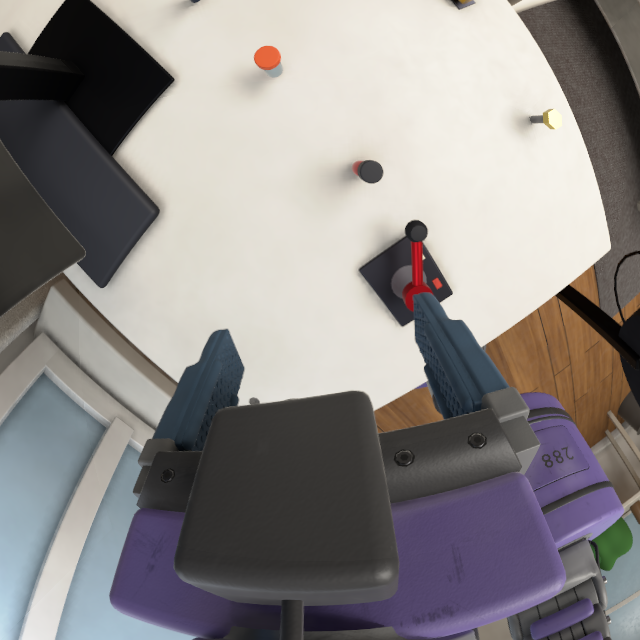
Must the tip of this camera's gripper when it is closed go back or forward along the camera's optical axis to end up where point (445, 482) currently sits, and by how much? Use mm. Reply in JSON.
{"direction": "back", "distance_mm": 104}

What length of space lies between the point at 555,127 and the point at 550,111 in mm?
19

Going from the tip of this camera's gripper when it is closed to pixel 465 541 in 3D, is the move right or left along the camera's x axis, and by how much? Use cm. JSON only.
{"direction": "right", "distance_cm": 2.5}

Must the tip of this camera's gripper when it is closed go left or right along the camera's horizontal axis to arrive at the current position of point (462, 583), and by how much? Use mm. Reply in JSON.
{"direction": "right", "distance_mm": 23}

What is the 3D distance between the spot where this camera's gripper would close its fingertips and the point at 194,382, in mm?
69

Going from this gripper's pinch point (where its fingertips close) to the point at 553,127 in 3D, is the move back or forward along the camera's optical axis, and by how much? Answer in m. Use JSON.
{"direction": "forward", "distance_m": 0.056}

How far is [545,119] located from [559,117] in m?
0.019

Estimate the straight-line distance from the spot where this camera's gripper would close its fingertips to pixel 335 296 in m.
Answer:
0.214

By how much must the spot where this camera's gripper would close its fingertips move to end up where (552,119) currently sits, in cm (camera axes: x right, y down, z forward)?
(24.5, -22.0, 5.1)

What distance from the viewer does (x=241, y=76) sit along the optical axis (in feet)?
0.780

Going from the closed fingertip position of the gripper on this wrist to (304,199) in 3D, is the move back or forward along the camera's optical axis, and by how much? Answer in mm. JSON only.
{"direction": "forward", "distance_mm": 151}

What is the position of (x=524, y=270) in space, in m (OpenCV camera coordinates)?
(0.275, -0.067, 0.347)

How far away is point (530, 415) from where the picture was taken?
0.387 metres

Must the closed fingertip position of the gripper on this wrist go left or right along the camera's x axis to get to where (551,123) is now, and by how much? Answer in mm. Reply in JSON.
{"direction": "right", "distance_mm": 243}

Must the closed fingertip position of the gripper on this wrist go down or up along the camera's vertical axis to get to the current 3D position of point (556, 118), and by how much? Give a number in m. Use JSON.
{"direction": "up", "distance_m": 0.222}

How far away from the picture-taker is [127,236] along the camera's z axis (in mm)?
305

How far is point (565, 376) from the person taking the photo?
1.473m

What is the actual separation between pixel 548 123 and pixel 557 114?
1.8 cm

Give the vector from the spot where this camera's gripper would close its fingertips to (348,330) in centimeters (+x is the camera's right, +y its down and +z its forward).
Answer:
(3.5, 0.6, 23.5)

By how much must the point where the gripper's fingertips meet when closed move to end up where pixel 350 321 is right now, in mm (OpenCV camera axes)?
(37, -5, 228)
